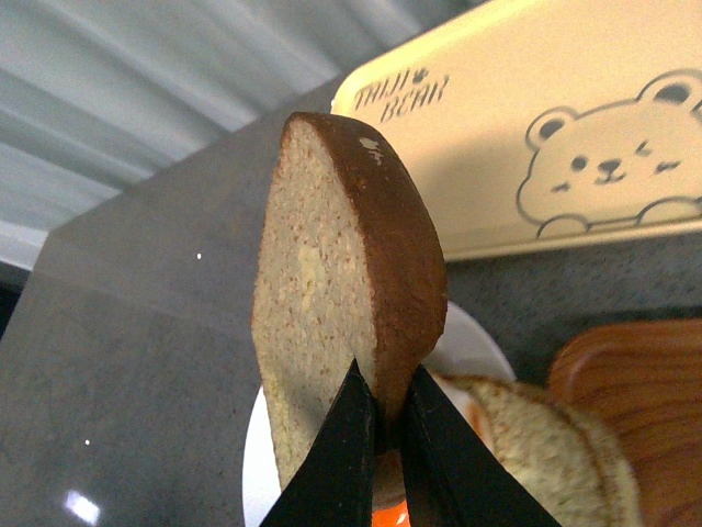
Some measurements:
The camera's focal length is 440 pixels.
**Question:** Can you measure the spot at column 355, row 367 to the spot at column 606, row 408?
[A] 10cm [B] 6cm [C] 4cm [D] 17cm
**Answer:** D

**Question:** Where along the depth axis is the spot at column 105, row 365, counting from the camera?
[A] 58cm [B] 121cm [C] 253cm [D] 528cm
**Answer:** A

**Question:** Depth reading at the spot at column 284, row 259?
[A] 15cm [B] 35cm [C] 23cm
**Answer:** A

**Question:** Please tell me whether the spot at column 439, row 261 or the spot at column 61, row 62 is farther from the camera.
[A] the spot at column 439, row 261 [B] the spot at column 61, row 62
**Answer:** B

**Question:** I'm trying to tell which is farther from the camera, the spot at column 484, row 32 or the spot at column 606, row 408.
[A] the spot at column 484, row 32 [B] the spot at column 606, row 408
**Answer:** A

